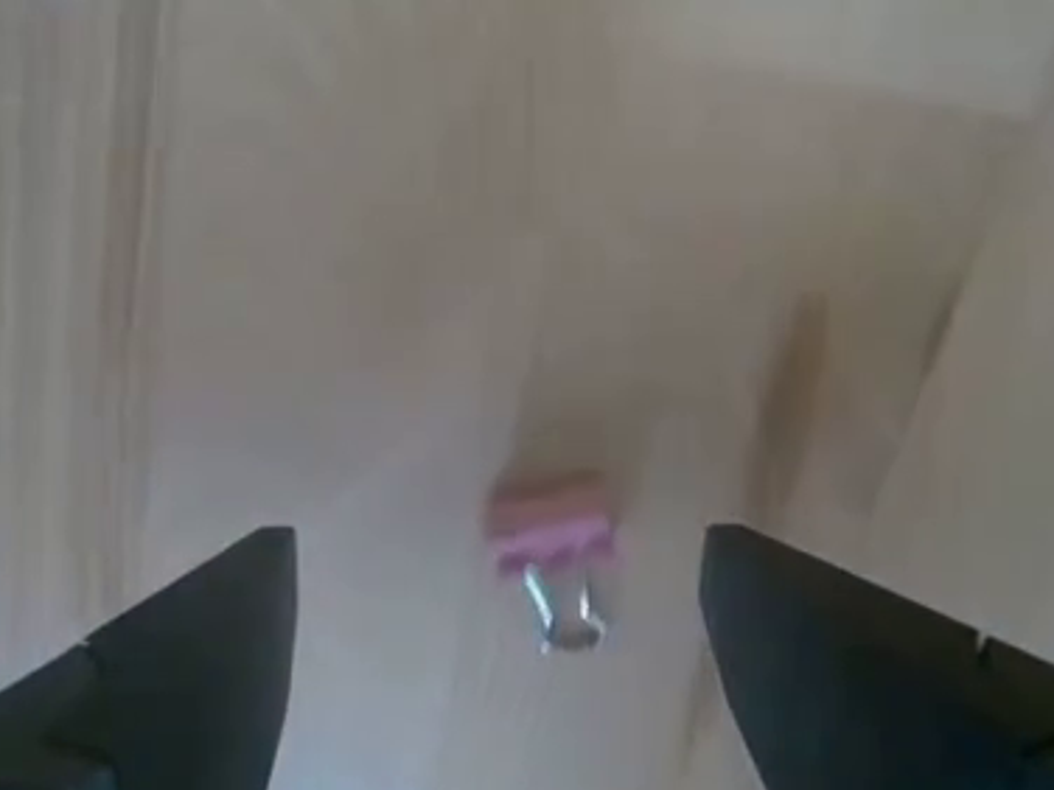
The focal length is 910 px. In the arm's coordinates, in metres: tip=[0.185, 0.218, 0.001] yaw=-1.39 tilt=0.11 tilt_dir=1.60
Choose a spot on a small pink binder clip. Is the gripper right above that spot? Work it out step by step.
Small pink binder clip: pixel (545, 533)
Going straight down, the gripper lands at: (516, 556)
Error right in the picture ≈ 0.004 m
Error up in the picture ≈ 0.003 m
Picture right, in the arm's axes = (cos(yaw), sin(yaw)) = (cos(-1.39), sin(-1.39)) = (0.180, -0.984)
Picture up, in the arm's axes = (-sin(yaw), cos(yaw)) = (0.984, 0.180)
Move = error right × picture right + error up × picture up = 0.004 × (0.180, -0.984) + 0.003 × (0.984, 0.180) = (0.004, -0.003) m
New position = tip + move = (0.185, 0.218) + (0.004, -0.003) = (0.189, 0.215) m
Distance to move = √(0.004² + (-0.003)²) = 0.005 m
Lined up (within 0.02 m)? 0.005 < 0.02, so yes
